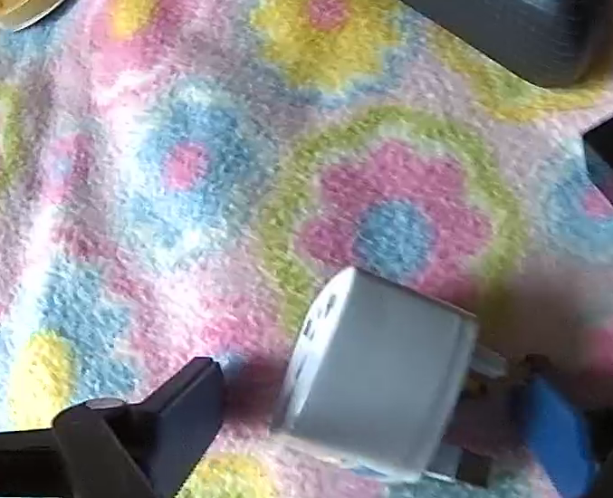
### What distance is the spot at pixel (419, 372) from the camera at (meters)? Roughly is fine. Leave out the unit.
0.12

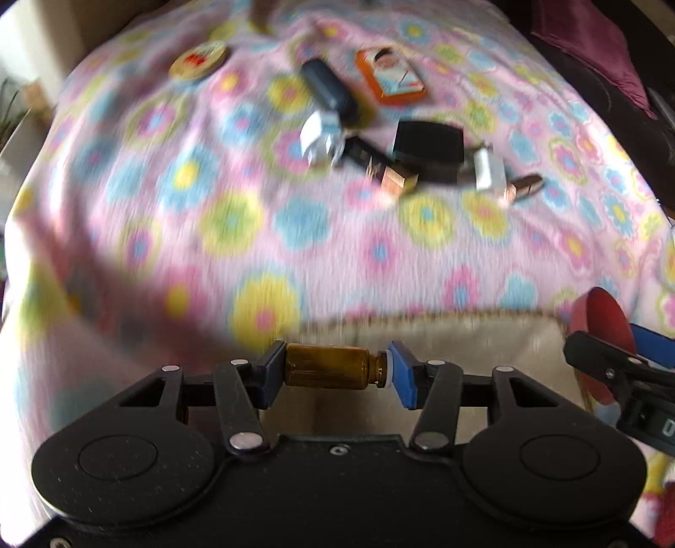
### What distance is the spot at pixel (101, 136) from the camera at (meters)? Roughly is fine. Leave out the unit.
0.23

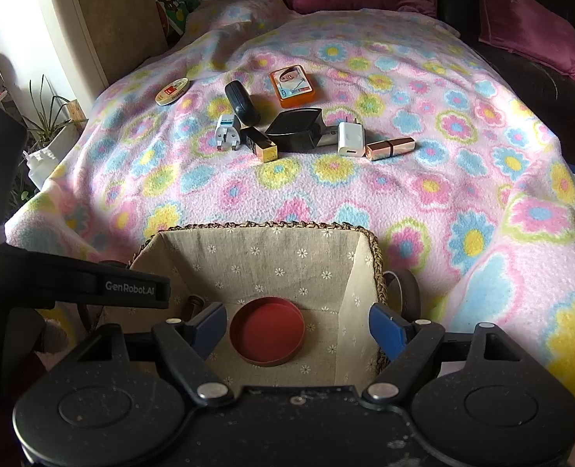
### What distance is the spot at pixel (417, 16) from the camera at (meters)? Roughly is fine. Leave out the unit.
0.76

